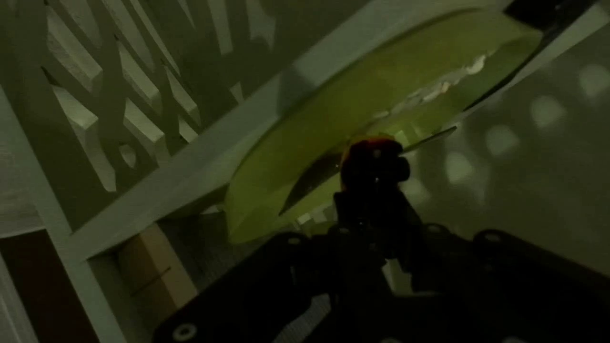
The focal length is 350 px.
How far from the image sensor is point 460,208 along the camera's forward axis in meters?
0.328

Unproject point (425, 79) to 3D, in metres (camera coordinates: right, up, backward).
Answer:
(0.042, 0.033, -0.125)

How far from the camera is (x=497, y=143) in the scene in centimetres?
32.1

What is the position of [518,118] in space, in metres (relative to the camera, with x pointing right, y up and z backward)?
(0.191, 0.049, -0.316)

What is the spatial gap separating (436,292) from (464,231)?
25.3cm

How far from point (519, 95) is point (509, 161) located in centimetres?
6.1

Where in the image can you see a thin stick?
(432, 137)

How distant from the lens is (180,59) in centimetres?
41.7

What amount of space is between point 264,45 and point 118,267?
11.86 inches

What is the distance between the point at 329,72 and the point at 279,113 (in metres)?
0.024

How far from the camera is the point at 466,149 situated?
12.91 inches

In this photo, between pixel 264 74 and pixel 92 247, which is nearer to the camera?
pixel 92 247

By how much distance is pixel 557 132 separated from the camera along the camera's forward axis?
307mm

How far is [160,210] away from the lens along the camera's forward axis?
14.5cm

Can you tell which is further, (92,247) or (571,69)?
(571,69)

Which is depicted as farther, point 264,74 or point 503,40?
point 264,74

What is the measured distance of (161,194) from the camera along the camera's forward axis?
0.136m

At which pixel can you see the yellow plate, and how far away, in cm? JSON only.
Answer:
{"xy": [296, 142], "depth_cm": 13.5}

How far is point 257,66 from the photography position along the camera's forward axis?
0.391m
